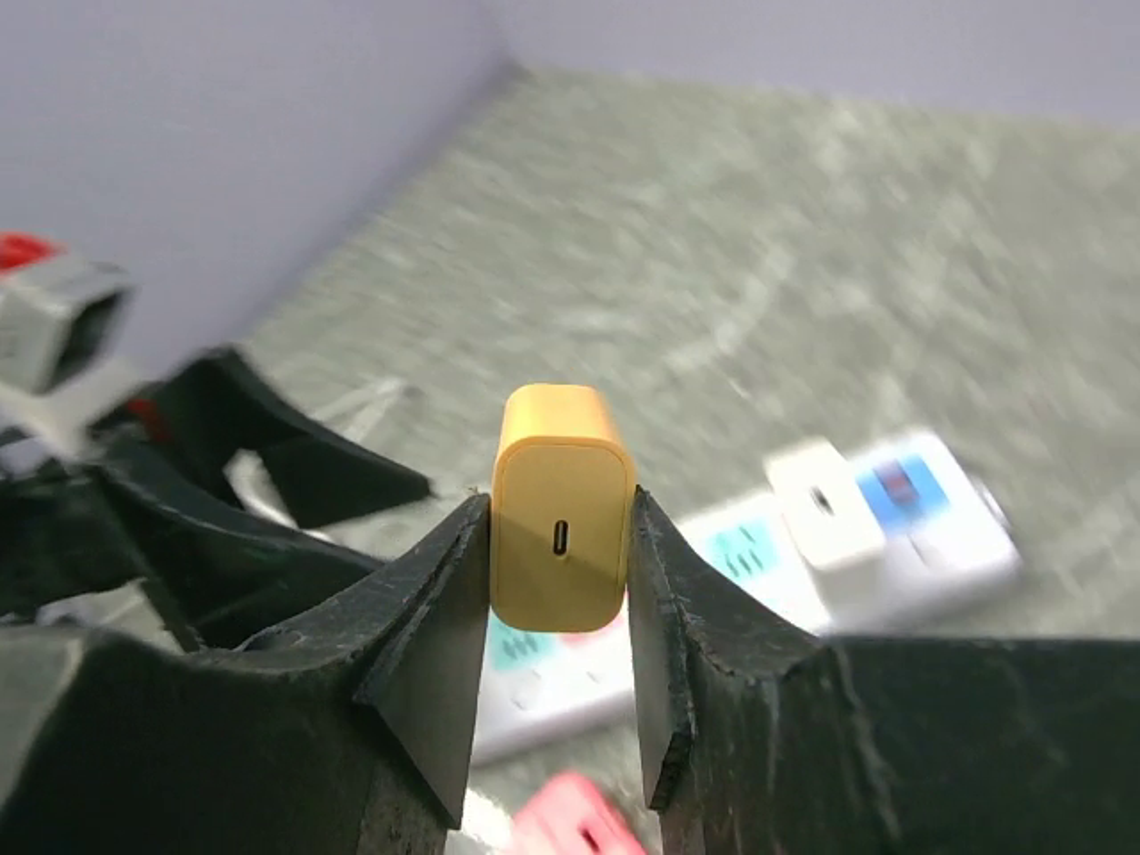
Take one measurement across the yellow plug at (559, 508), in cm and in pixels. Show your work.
Real size ≈ 2.7 cm
Edges: (490, 504), (631, 513)
Apparent size = √((631 − 490)² + (513 − 504)²) = 141 px
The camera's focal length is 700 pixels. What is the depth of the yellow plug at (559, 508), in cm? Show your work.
Distance = focal length × real size / apparent size = 700 × 2.7 / 141 = 13.4 cm
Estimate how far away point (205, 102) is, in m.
0.666
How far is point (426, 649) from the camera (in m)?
0.093
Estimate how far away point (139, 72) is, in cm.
62.2
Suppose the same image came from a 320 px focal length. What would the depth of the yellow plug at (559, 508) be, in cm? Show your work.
Distance = focal length × real size / apparent size = 320 × 2.7 / 141 = 6.1 cm
